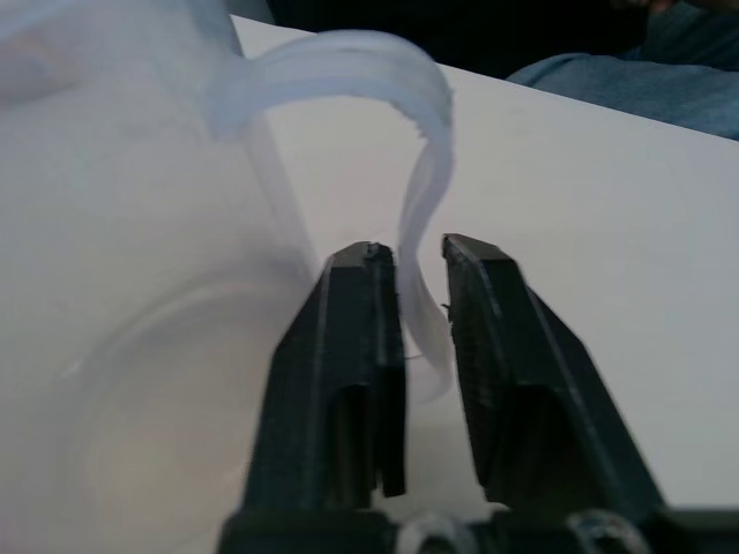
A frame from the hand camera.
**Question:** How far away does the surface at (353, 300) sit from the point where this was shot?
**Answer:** The surface at (353, 300) sits about 0.066 m away.

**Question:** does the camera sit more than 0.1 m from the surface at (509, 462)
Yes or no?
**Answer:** No

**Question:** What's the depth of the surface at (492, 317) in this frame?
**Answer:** 0.065 m or so.

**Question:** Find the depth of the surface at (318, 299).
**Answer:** 0.067 m.

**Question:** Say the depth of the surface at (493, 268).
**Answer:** It's 0.072 m away.

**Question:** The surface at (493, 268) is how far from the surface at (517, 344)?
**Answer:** ~0.015 m

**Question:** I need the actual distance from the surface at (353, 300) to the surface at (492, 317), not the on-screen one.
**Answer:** About 0.020 m, straight-line.

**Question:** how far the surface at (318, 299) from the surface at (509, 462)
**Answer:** About 0.035 m, straight-line.

